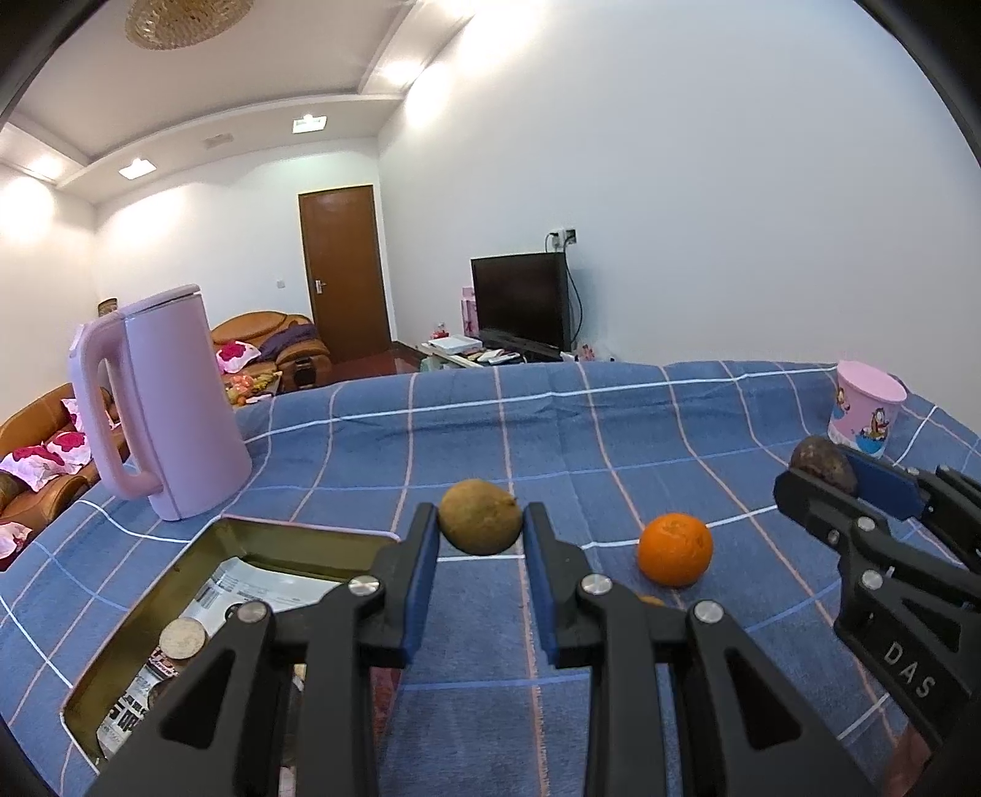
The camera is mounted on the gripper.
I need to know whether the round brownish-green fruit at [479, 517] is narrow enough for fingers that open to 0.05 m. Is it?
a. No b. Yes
b
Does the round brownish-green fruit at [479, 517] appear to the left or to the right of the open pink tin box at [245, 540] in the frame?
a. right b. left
a
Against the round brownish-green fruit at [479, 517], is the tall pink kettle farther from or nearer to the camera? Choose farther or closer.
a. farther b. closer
a
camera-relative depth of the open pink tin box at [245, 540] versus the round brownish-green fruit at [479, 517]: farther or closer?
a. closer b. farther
b
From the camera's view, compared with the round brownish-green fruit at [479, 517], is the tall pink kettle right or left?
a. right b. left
b
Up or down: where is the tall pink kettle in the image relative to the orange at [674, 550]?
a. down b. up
b
